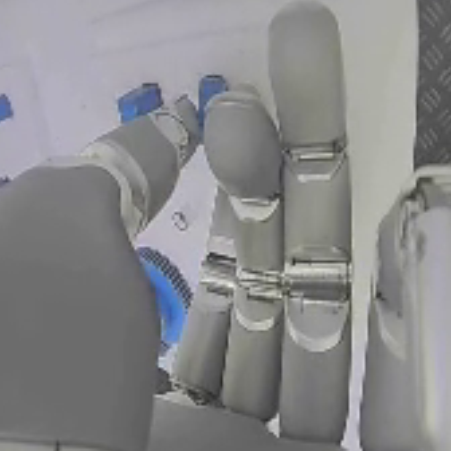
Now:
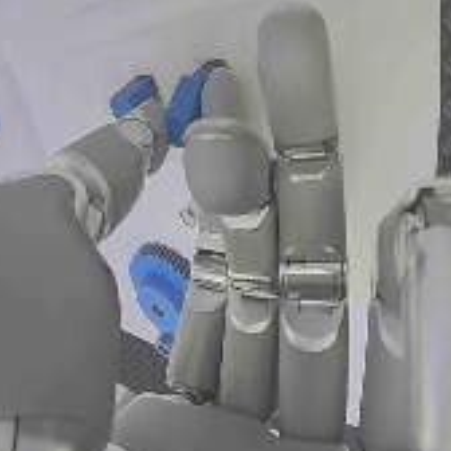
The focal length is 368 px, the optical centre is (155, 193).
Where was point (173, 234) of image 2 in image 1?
[165, 239]
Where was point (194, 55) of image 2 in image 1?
[197, 69]
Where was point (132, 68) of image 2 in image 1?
[141, 76]
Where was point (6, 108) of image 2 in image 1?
[21, 101]
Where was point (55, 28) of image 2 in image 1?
[75, 31]
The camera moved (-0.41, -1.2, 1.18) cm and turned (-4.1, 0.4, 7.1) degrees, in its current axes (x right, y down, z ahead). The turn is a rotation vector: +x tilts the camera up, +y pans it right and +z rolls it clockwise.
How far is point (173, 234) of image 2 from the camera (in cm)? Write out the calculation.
Match in image 1: (165, 239)
Lens distortion: too large to triangulate
Estimated depth ≈ 19.8 cm
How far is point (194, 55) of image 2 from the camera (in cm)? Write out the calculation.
Match in image 1: (197, 69)
Lens distortion: too large to triangulate
Estimated depth ≈ 13.3 cm
